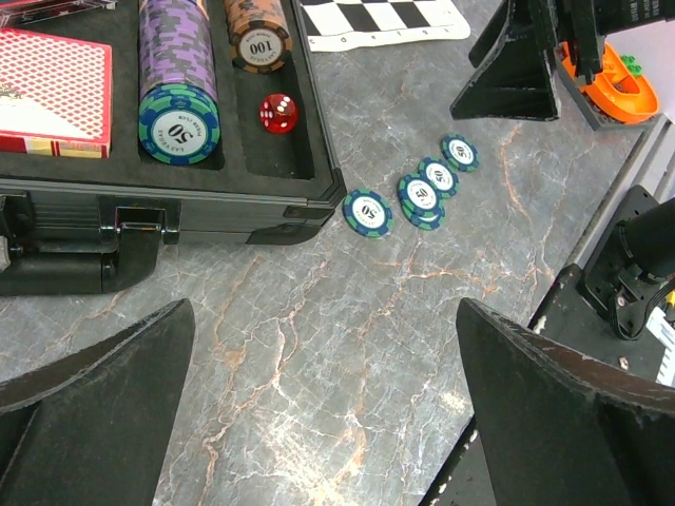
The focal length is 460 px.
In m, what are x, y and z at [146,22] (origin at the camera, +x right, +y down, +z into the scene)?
(-0.104, -0.125, 0.245)

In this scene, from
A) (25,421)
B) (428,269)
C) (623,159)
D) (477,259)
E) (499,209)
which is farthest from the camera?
(623,159)

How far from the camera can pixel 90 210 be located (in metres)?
0.204

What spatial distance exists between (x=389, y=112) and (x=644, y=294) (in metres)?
0.286

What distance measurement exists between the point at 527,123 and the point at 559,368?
1.490 feet

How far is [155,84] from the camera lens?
8.70 inches

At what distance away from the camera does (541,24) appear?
0.851 ft

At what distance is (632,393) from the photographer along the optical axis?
75mm

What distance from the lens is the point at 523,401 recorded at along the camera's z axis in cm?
9.9

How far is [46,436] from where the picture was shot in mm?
71

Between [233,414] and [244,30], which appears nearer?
[233,414]

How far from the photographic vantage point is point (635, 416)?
0.209ft

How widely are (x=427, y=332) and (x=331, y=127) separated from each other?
17.6 centimetres

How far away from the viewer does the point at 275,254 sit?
294 mm

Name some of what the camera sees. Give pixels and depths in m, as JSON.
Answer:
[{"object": "red die", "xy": [277, 112], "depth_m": 0.274}]

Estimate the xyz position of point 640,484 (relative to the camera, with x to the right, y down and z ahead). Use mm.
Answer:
(42, 32, 63)

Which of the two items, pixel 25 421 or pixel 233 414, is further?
pixel 233 414

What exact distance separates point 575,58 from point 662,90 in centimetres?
44.3
